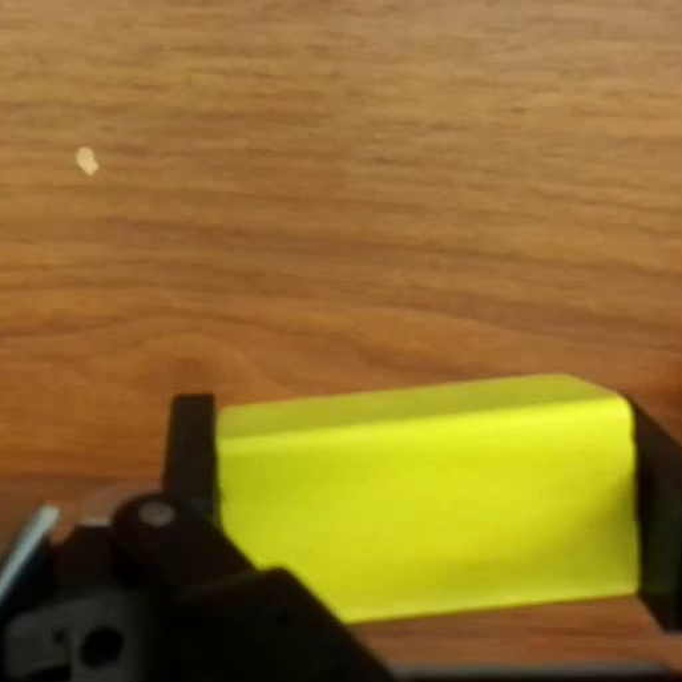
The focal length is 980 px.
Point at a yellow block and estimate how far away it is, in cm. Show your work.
Location: (432, 507)
Opposite edges: (419, 387), (442, 614)
Size in the image = sqrt((442 - 419)^2 + (614 - 387)^2) = 228 px
Actual size ≈ 3.5 cm
Distance from the camera = focal length * actual size / size in the image = 980 * 3.5 / 228 = 15.0 cm
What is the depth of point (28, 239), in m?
0.21
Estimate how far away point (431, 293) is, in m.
0.22
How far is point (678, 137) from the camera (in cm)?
22.0
